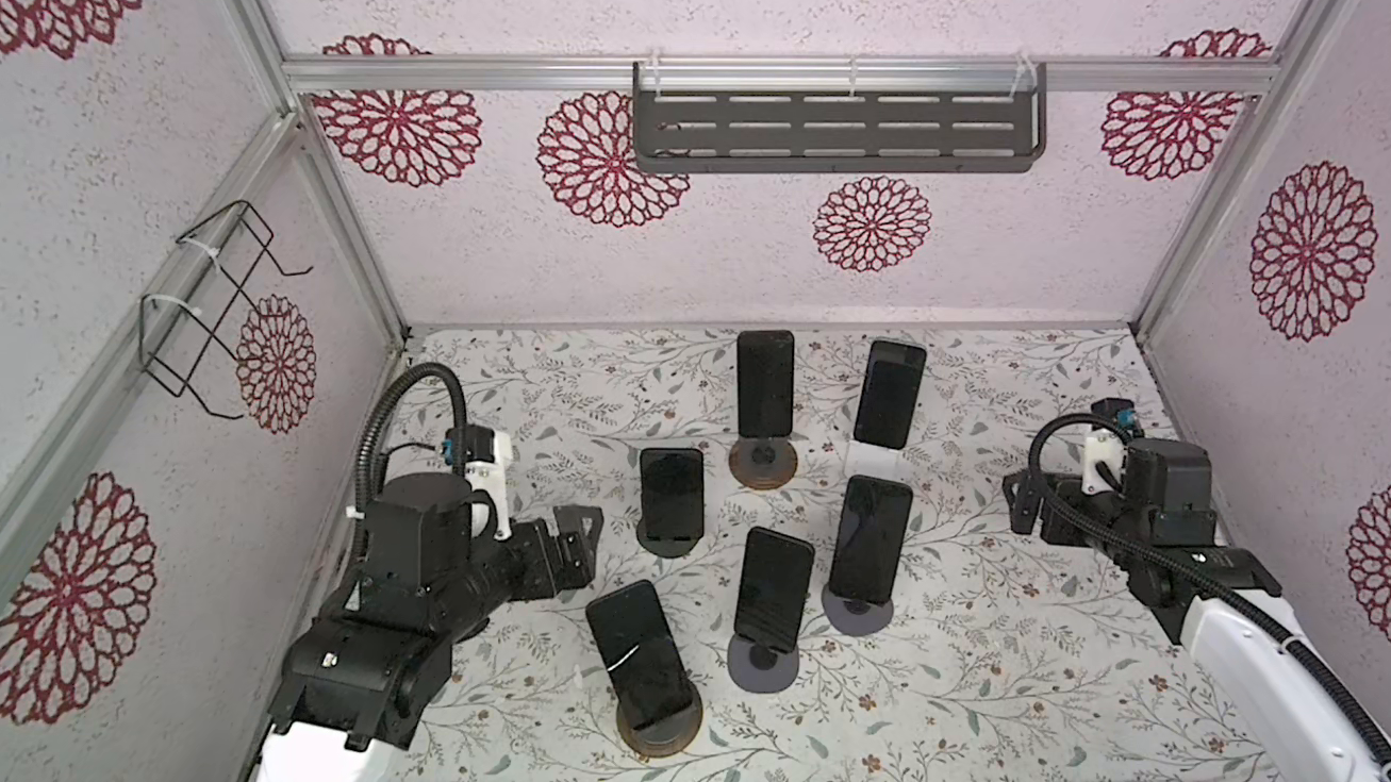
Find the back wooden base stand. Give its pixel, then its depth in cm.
(759, 463), 107.4 cm
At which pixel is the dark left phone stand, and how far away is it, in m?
(665, 537), 0.962 m
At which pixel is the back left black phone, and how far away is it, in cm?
(765, 372), 99.4 cm
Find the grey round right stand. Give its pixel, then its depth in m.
(851, 615), 0.937 m
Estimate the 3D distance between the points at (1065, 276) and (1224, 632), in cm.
79.6
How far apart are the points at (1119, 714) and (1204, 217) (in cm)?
68.3
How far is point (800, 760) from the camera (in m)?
0.834
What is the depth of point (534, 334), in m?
1.236
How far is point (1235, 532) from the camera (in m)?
1.063
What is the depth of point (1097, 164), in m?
1.074
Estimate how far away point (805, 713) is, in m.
0.869
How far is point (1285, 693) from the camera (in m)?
0.496
